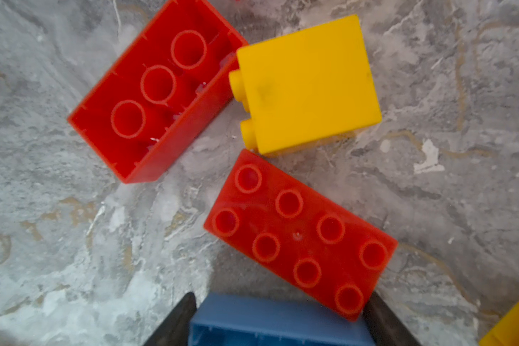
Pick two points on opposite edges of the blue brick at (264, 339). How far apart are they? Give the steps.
Actual span ≈ 5.9 cm
Edges: (188, 339), (372, 339)
Span in pixels = 372 - 188 = 184 px
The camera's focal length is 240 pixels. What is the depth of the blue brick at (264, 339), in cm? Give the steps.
Distance = focal length * actual span / span in pixels = 240 * 5.9 / 184 = 7.7 cm
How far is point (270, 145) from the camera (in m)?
0.074
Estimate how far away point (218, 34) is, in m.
0.090
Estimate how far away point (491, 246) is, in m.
0.099
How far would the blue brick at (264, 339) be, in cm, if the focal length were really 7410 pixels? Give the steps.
Distance = focal length * actual span / span in pixels = 7410 * 5.9 / 184 = 237.6 cm
